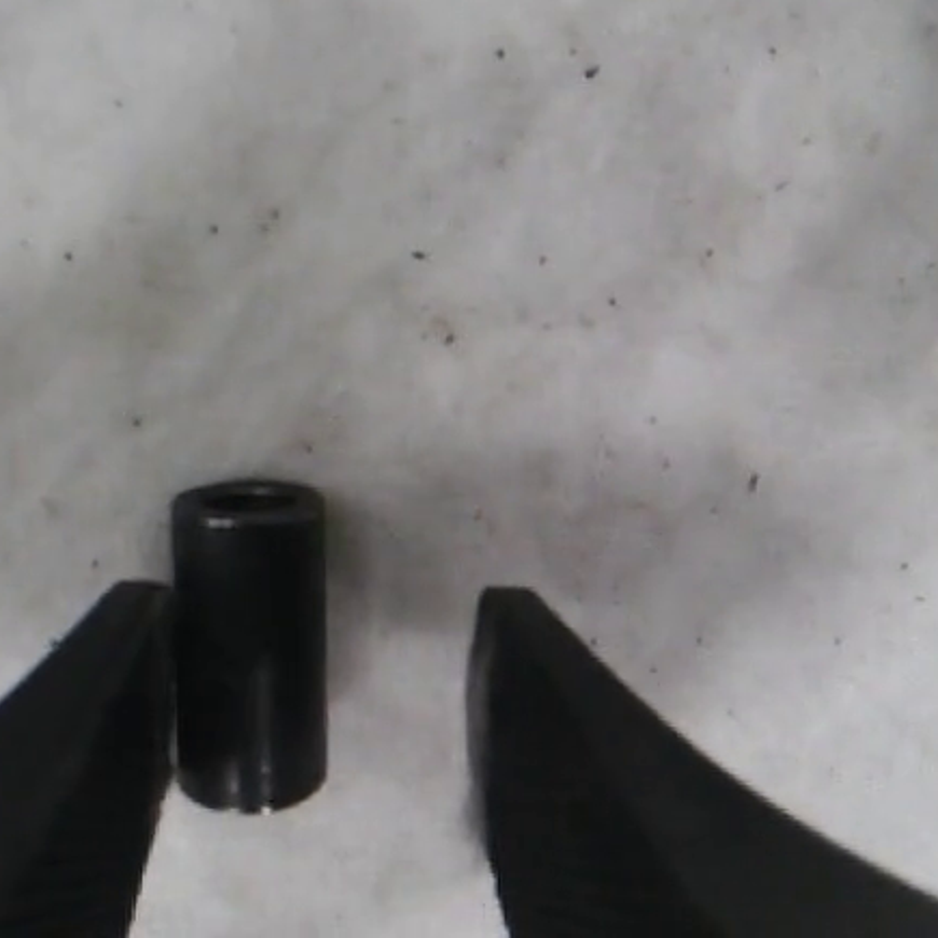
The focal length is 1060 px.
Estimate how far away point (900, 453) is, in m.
0.139
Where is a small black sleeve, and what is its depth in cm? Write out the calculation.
Position in the image: (251, 645)
Endpoints: (249, 479), (249, 814)
Span in the image = 814 − 479 = 335 px
True span ≈ 3.6 cm
Distance from the camera = focal length × true span ÷ span in the image = 1060 × 3.6 ÷ 335 = 11.4 cm
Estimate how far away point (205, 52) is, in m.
0.119
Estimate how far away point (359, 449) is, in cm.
12.8
